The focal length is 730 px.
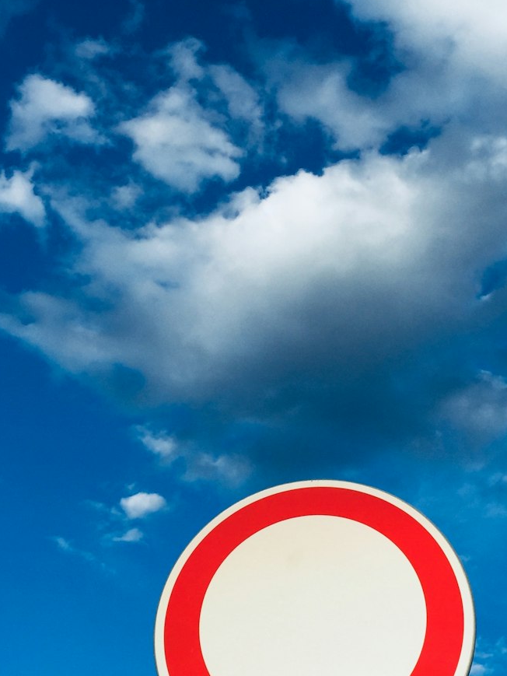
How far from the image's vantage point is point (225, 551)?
2043mm

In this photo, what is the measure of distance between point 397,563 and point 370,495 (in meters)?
0.22

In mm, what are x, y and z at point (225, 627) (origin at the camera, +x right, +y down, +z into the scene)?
(-75, 774, 1893)

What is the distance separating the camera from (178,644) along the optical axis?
1.90m

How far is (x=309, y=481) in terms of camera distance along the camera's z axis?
2.13 m

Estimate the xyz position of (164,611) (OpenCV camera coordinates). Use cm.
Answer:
(-24, 76, 197)

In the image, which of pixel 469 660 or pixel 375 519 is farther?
pixel 375 519

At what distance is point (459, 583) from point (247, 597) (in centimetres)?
56

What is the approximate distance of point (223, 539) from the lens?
2073mm

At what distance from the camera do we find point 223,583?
6.49 ft

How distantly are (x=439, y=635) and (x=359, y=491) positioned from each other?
46 cm

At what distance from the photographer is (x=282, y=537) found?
2.02 m

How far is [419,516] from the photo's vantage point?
1.99 meters

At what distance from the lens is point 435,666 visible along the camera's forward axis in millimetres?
1708

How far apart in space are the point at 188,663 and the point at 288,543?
1.34 ft

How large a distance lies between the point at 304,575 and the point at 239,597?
184 millimetres

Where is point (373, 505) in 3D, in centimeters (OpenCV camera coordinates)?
(34, 49, 203)

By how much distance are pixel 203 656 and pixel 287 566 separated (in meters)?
0.31

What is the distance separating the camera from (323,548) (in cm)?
197
